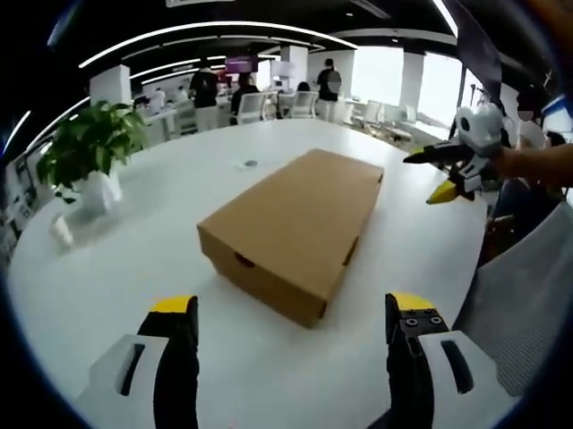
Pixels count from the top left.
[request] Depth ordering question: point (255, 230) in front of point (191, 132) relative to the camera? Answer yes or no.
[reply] Yes.
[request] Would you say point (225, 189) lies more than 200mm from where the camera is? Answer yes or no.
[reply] Yes.
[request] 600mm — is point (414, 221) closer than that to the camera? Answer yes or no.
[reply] Yes.
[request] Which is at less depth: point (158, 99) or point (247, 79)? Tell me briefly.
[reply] Point (247, 79) is the nearer one.
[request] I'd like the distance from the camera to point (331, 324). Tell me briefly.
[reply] 194mm or so.
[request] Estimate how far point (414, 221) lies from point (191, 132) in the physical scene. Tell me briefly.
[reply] Around 3192mm.
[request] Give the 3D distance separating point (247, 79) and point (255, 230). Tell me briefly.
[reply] About 2974mm.
